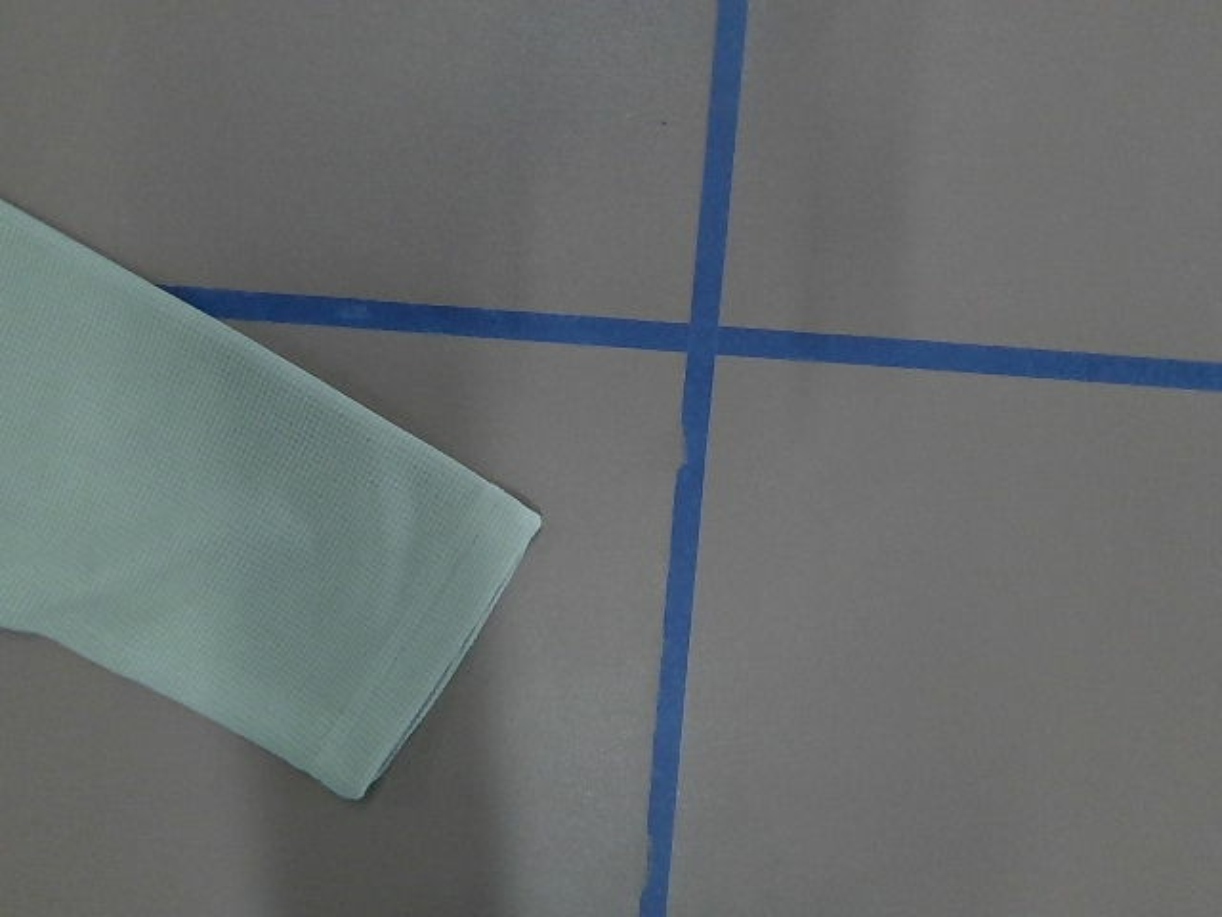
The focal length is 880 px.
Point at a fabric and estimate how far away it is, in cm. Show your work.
Pixel: (222, 530)
Endpoints: (103, 663), (274, 356)
Apparent size = sqrt((274 - 103)**2 + (663 - 356)**2) = 351 px
Real size ~ 12.7 cm
Depth = focal length * real size / apparent size = 880 * 12.7 / 351 = 31.8 cm
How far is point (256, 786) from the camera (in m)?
0.325
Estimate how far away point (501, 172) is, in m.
0.300
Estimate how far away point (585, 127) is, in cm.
29.9
